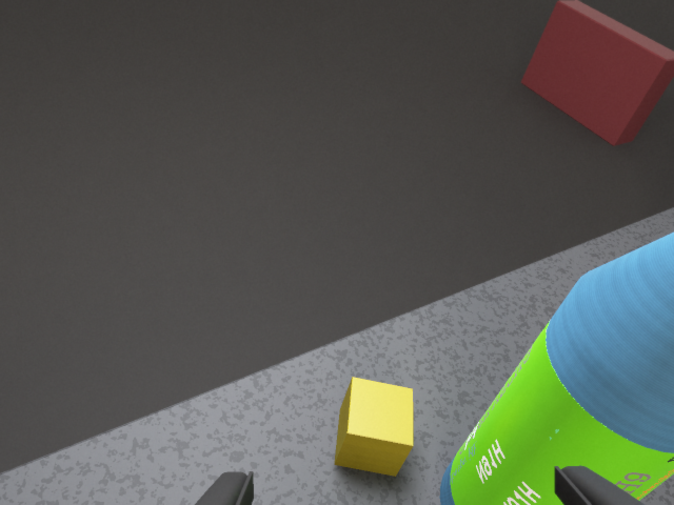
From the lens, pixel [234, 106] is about 1.71 m away.
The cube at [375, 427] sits 0.25 m from the camera.
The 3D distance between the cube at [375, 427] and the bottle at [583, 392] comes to 0.10 m.
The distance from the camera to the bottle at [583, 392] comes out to 0.17 m.
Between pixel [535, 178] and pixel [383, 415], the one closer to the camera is pixel [383, 415].
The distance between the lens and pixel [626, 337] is 0.16 m.
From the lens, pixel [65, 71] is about 1.67 m away.
